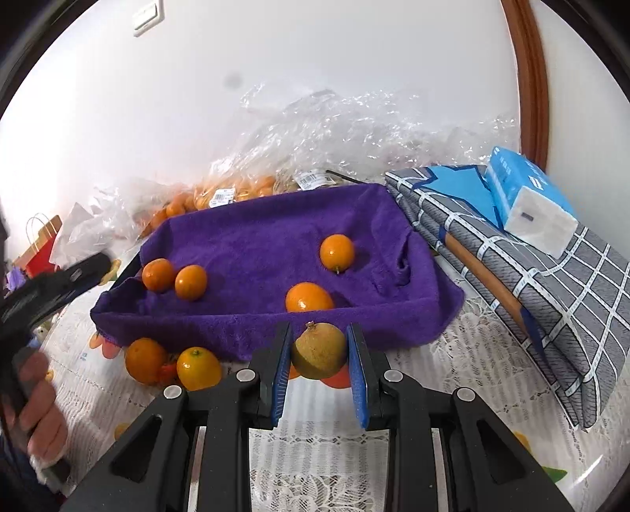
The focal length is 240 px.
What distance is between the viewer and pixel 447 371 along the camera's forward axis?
5.26 inches

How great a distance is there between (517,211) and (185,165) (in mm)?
591

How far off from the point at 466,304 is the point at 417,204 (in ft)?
0.387

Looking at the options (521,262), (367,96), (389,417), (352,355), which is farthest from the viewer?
(367,96)

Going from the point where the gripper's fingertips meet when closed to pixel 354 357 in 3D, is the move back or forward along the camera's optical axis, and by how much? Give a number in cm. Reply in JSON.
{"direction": "back", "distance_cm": 3.9}

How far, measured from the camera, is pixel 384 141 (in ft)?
1.207

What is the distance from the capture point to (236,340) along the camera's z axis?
0.154 metres

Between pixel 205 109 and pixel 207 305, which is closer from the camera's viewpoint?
pixel 207 305

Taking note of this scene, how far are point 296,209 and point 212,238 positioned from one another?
12.5cm

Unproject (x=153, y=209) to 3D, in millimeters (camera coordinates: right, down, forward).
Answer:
(-310, -110, 367)

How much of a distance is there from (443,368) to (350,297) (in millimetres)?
90

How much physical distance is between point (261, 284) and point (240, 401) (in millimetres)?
166

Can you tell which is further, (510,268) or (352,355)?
(510,268)

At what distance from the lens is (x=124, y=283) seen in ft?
0.711

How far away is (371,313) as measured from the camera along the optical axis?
0.141 meters

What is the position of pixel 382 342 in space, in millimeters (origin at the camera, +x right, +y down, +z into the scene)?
(41, 48, 147)

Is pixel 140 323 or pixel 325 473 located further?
pixel 140 323

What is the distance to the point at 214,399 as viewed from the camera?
0.199 feet

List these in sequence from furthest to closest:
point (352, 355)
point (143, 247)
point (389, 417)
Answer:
point (143, 247) > point (352, 355) > point (389, 417)

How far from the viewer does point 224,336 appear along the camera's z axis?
0.154 meters

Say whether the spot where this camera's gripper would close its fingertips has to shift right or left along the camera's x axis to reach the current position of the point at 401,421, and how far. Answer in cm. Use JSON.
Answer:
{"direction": "right", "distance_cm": 2.1}

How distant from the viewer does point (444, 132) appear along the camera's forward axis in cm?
37.0

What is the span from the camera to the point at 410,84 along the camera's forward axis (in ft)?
1.101

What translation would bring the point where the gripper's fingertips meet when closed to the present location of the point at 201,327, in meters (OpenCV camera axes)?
(-0.085, 0.005, 0.024)

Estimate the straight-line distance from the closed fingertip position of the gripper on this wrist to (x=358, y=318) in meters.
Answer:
0.027

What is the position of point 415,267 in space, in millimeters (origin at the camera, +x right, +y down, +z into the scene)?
(73, -1, 174)

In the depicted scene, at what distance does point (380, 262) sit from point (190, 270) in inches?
7.14
